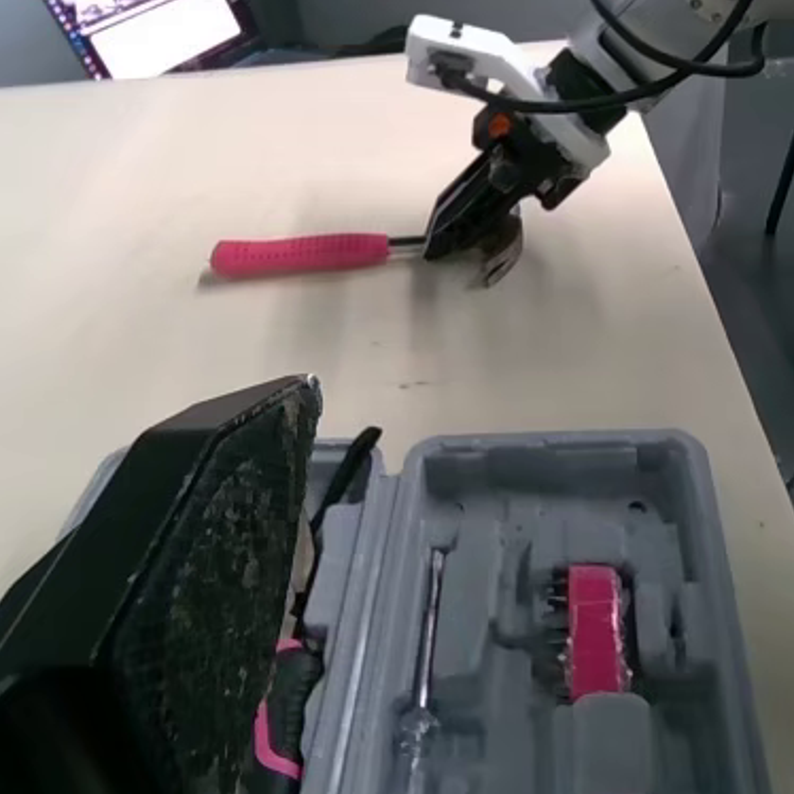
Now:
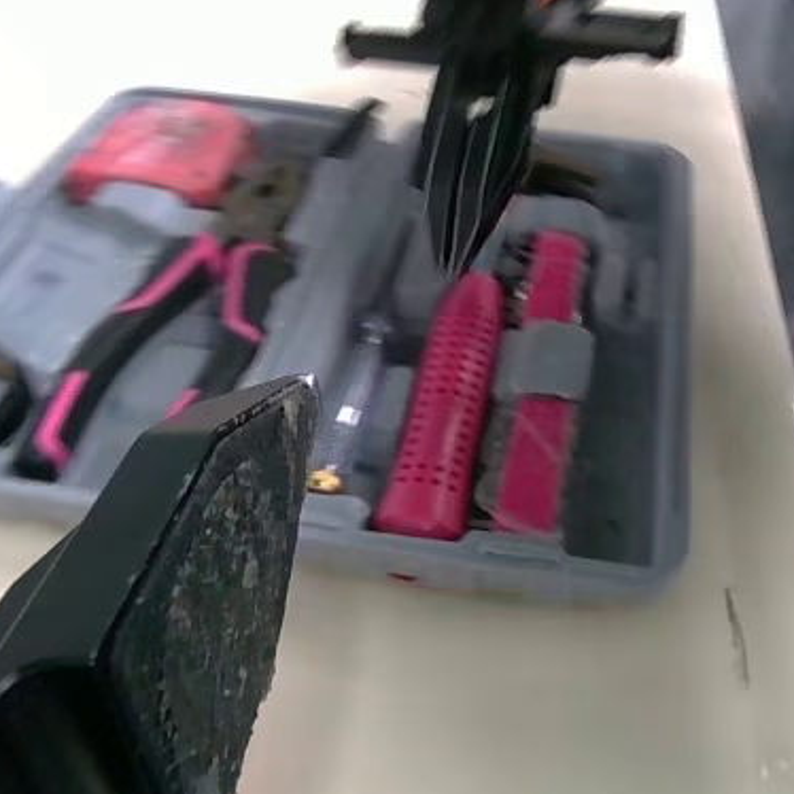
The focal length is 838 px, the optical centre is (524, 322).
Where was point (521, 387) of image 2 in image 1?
[585, 792]
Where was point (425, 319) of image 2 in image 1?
[468, 706]
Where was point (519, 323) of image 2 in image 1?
[568, 697]
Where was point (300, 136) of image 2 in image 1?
hidden
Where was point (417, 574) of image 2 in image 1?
out of view
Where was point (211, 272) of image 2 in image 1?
hidden
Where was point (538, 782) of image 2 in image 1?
out of view
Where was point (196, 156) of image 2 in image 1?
hidden
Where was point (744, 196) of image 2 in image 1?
[763, 466]
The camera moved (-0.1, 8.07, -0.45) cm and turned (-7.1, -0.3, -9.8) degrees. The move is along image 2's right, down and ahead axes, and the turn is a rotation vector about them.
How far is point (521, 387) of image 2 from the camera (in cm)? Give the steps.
Match in image 1: (585, 792)
Lens distortion: small
With the camera's turn undone = (585, 792) rotated by (7.1, 0.3, 9.8) degrees = (518, 668)
Disparity in y = 668 - 387 = 281 px
Pixels from centre = 668 - 322 = 346 px
Depth = (focal length * move down - pixels from centre * move ahead) / disparity = (838 * 8.07 - 346 * (-0.45)) / 281 = (6762.66 - (-155.7)) / 281 = 6918.36 / 281 = 24.6 cm
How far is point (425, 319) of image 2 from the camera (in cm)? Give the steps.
Match in image 1: (468, 706)
Lens distortion: small
With the camera's turn undone = (468, 706) rotated by (7.1, 0.3, 9.8) degrees = (422, 573)
Disparity in y = 573 - 319 = 254 px
Pixels from centre = 573 - 322 = 251 px
Depth = (focal length * move down - pixels from centre * move ahead) / disparity = (838 * 8.07 - 251 * (-0.45)) / 254 = (6762.66 - (-112.95)) / 254 = 6875.61 / 254 = 27.1 cm
